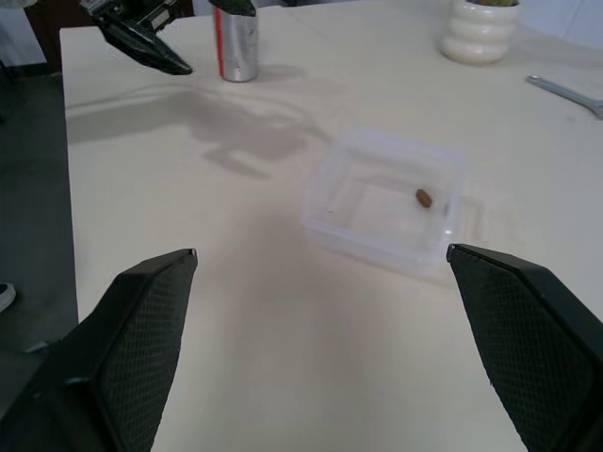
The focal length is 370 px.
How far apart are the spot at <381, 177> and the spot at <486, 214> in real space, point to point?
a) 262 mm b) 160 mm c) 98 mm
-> c) 98 mm
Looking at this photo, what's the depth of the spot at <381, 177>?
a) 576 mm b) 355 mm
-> b) 355 mm
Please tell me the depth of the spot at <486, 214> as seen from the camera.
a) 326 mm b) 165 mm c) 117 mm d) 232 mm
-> a) 326 mm
